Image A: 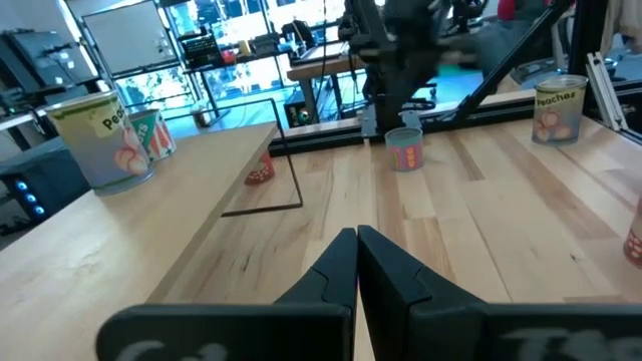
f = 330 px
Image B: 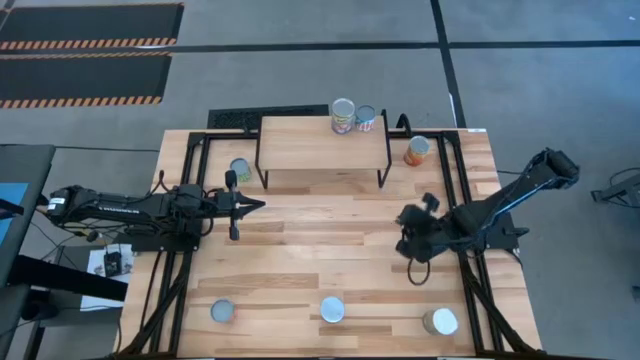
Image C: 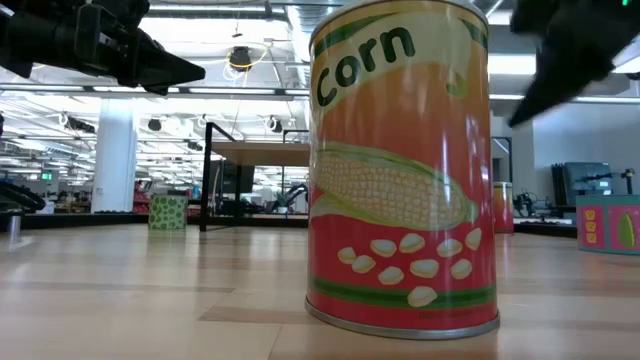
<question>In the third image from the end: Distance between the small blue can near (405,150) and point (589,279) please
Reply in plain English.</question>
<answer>Roughly 30.9 cm.</answer>
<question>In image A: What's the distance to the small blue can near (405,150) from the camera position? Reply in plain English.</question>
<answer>55.4 cm or so.</answer>
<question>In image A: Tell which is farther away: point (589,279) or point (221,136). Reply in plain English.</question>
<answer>Point (221,136) lies farther out.</answer>
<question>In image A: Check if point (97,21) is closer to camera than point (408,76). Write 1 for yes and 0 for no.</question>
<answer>0</answer>
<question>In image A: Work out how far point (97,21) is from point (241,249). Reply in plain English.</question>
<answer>My estimate is 474.0 cm.</answer>
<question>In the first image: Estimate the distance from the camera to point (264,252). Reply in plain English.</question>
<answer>It's about 45.1 cm away.</answer>
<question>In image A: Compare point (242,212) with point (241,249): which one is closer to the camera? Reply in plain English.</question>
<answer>The closer one is point (241,249).</answer>
